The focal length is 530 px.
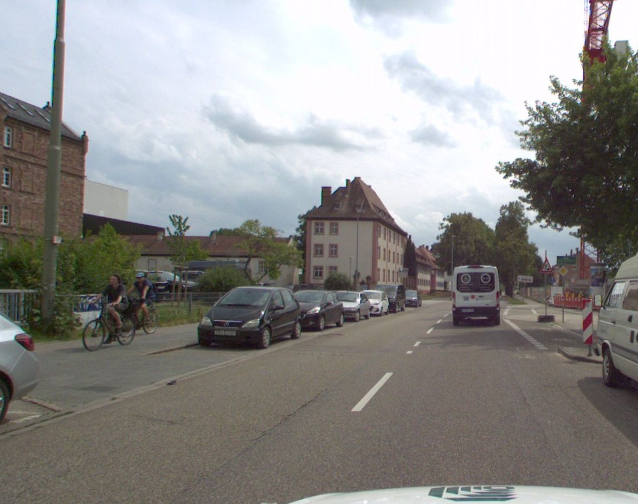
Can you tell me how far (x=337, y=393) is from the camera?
7947 millimetres

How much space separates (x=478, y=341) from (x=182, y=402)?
9.13 metres

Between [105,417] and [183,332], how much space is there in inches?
438

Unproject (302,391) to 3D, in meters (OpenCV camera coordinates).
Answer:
(-0.17, 2.12, 8.36)

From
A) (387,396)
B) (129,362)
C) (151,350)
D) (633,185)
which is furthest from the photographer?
(633,185)

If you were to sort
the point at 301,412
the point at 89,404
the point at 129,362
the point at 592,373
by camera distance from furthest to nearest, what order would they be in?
the point at 129,362
the point at 592,373
the point at 89,404
the point at 301,412

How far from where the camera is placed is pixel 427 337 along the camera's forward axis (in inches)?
641

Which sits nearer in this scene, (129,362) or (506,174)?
(129,362)

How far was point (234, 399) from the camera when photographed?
8.01 metres

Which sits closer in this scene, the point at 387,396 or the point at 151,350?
the point at 387,396

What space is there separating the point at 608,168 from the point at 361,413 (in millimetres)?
17299

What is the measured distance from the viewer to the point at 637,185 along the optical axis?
645 inches

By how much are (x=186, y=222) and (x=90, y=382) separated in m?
17.5

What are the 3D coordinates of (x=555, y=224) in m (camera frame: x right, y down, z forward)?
(9.29, -1.14, 19.17)

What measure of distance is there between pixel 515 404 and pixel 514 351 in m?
5.84

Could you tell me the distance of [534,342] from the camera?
14.1 meters

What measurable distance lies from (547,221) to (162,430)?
17.2m

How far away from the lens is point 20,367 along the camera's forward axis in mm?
6927

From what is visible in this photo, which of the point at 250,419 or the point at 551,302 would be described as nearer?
the point at 250,419

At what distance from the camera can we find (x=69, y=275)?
62.5ft

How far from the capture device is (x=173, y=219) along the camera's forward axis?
88.4 feet

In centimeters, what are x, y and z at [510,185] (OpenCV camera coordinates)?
(735, -257, 1915)

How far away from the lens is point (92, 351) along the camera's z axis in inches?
529
